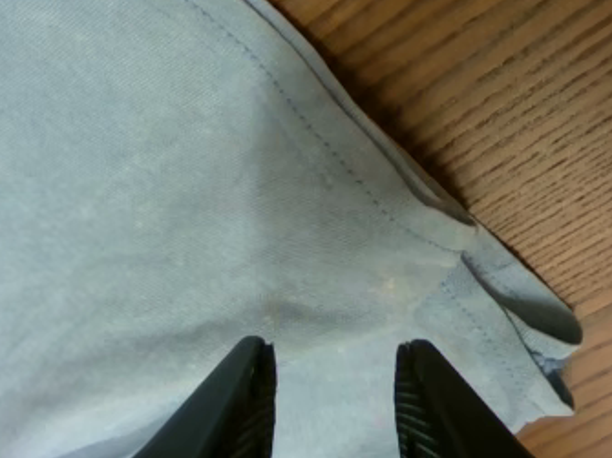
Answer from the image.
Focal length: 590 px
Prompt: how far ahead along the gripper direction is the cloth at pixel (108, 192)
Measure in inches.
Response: 3.2 inches

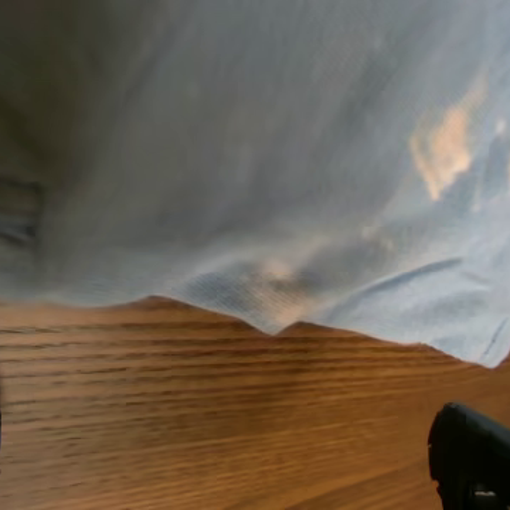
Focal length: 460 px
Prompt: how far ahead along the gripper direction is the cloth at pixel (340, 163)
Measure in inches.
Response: 1.2 inches

